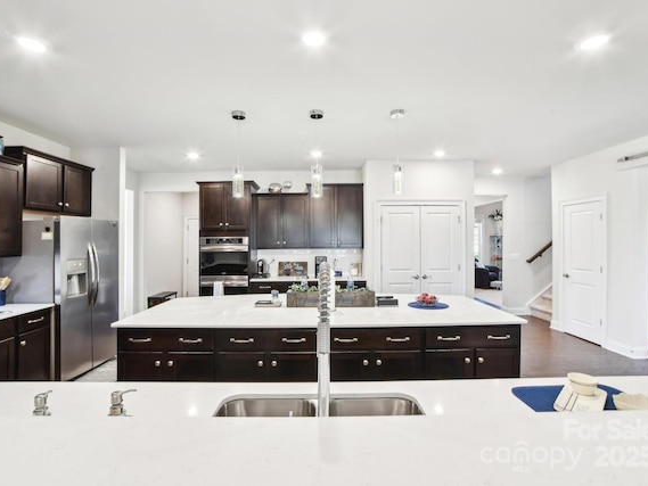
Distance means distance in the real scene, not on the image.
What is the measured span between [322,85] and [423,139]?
6.09ft

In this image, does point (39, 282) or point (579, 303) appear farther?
point (579, 303)

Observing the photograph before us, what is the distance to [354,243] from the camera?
5360 mm

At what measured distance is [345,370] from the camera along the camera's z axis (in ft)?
7.90

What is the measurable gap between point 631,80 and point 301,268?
4440 mm

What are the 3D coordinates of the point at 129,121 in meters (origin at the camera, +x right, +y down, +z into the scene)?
(-2.00, -1.25, 3.35)

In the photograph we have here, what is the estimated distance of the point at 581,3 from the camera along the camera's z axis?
1764mm

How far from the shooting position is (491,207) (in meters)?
11.2

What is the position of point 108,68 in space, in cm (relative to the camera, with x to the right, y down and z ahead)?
(-154, -125, 234)

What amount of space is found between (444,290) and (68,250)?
4.79 meters

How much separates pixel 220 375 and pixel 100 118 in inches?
111

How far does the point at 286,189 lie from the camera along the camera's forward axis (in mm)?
5577

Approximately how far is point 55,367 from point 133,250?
2768 millimetres

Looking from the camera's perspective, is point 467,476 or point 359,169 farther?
point 359,169

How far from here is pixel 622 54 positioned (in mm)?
2236

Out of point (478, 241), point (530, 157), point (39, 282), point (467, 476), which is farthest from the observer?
point (478, 241)

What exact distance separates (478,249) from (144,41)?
11962 mm

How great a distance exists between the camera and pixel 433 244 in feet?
16.6

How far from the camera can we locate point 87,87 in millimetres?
2606

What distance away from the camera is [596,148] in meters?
4.51

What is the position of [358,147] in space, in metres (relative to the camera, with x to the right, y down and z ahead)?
(0.44, -1.25, 4.34)

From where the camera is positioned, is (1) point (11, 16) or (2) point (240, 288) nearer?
(1) point (11, 16)

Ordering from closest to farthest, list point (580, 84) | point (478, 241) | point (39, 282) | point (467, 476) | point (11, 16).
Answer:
point (467, 476) < point (11, 16) < point (580, 84) < point (39, 282) < point (478, 241)
